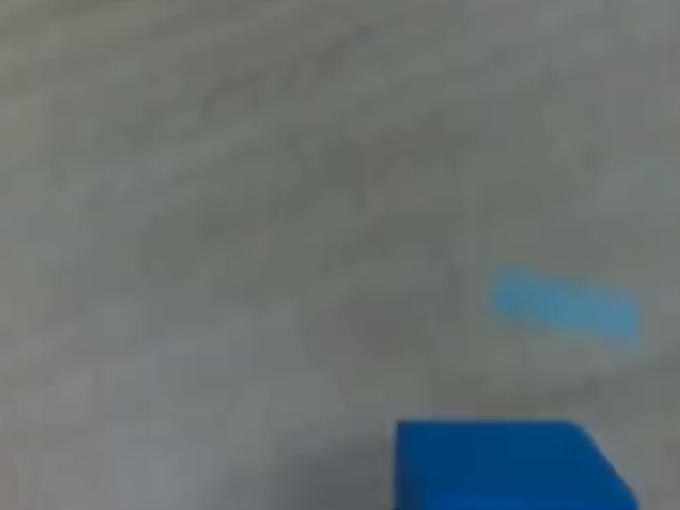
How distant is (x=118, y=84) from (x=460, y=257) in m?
0.059

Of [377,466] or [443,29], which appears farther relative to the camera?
[377,466]

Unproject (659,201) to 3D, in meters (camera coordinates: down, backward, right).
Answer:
(-0.008, -0.184, 0.048)

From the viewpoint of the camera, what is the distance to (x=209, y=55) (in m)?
0.174

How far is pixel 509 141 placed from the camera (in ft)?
0.591

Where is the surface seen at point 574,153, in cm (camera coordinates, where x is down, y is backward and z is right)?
(-1.5, -18.1, 3.5)

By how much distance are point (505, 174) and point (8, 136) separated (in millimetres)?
76

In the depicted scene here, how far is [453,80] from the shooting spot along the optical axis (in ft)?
0.580

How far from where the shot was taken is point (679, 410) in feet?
0.637

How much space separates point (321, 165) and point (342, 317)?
25 mm

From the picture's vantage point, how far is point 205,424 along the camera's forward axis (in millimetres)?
191

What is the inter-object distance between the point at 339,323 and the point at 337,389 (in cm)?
1.1

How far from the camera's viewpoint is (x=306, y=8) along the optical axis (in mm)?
173

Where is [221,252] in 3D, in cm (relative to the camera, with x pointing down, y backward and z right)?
(0.0, -18.3, -1.8)

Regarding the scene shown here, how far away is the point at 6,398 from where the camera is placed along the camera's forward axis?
188mm

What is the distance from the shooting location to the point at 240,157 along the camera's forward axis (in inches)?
7.04

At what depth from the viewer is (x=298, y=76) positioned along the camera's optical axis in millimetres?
176

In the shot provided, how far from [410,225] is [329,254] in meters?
0.013
